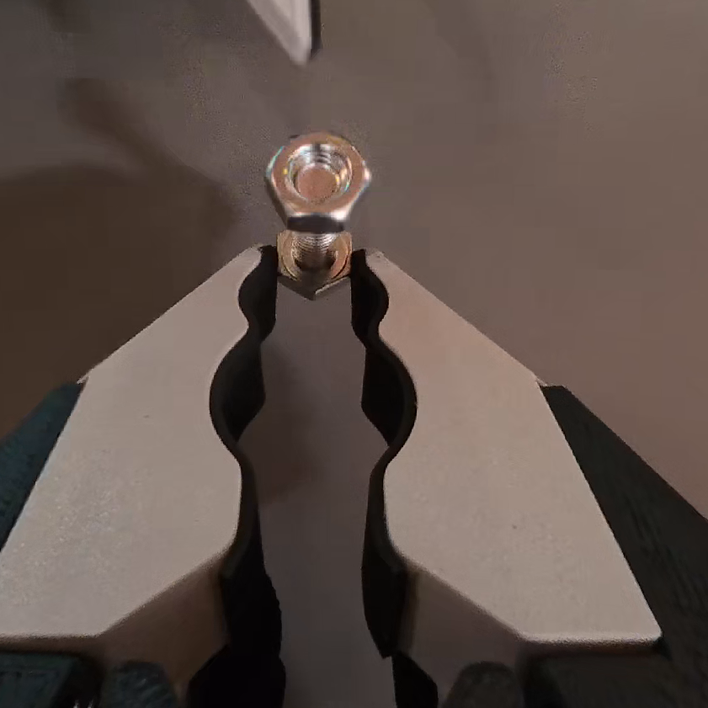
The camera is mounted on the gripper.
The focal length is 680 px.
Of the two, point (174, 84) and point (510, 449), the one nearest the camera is point (510, 449).
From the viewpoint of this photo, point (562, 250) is 20.7cm away.
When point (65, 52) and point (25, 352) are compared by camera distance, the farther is point (65, 52).
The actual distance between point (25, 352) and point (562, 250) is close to 15.5cm.
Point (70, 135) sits 19.7cm from the camera.
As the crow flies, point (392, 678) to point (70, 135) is 17.1cm.
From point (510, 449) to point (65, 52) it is 20.1cm.
